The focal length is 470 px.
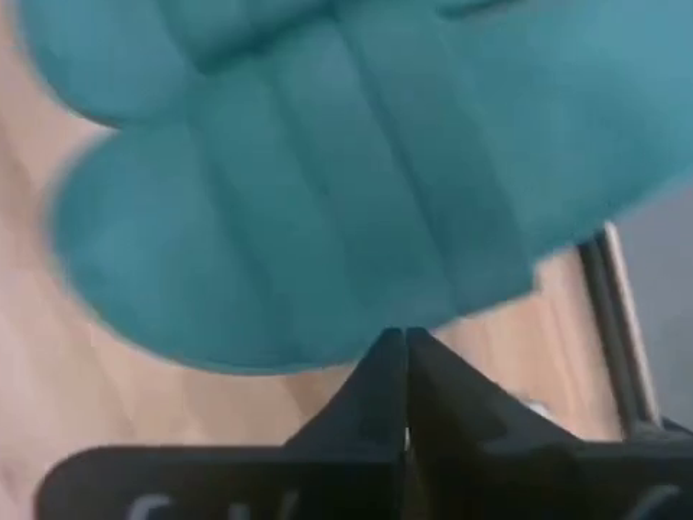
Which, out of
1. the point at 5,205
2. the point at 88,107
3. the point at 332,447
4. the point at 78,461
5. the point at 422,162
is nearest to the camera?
the point at 78,461

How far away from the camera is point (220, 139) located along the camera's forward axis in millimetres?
144

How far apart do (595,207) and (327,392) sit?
0.275 metres

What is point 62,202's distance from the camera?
0.478 feet

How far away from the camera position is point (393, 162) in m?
0.133

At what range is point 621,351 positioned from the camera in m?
0.384

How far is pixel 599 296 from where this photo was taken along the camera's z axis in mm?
380

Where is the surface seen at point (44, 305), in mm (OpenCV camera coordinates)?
(-214, 32, 337)

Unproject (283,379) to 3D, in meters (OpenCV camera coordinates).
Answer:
(-0.049, 0.093, 0.367)

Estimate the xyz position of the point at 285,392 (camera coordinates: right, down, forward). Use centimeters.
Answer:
(-4.8, 10.4, 36.8)

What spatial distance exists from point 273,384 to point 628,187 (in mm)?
290

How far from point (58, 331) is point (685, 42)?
391mm

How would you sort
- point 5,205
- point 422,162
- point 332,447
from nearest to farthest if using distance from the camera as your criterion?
point 332,447
point 422,162
point 5,205

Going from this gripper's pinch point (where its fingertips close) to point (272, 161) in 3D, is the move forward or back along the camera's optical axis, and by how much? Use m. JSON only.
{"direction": "forward", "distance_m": 0.031}

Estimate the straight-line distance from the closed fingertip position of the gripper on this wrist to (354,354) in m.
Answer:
0.035

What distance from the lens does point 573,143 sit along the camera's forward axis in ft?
0.474

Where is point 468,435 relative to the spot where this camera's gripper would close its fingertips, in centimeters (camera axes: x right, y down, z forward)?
(0.1, 0.4, -4.8)

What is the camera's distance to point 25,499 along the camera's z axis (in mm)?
346

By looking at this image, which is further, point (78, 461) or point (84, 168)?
point (84, 168)

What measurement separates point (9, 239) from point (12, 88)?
0.335 feet

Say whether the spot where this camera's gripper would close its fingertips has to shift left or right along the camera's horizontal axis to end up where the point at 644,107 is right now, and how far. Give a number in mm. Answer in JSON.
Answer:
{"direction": "right", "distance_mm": 83}

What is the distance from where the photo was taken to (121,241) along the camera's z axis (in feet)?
0.475

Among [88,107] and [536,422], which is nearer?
[536,422]

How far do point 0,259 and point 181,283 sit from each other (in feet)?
0.872

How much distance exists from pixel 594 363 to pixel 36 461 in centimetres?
44.8

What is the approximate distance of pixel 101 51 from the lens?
168 millimetres

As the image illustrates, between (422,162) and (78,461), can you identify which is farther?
(422,162)
